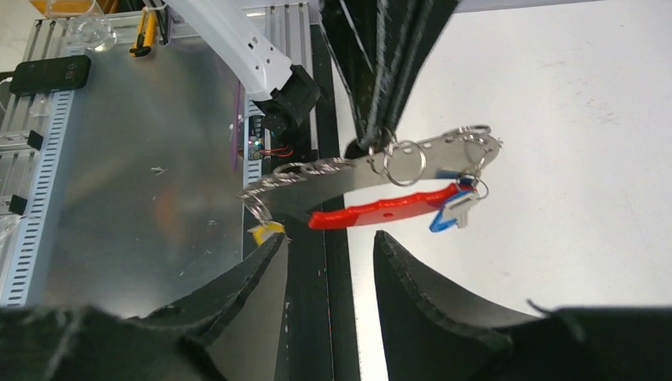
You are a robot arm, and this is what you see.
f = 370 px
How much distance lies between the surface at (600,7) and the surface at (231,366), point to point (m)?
0.948 meters

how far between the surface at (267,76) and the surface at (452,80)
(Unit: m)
0.353 meters

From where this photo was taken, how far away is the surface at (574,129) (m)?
0.630 meters

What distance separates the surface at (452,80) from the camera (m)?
0.678 meters

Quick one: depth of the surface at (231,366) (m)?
0.065 meters

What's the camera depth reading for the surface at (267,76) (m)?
0.517 meters

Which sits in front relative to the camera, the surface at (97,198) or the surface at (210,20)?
the surface at (210,20)

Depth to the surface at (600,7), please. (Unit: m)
0.732 meters

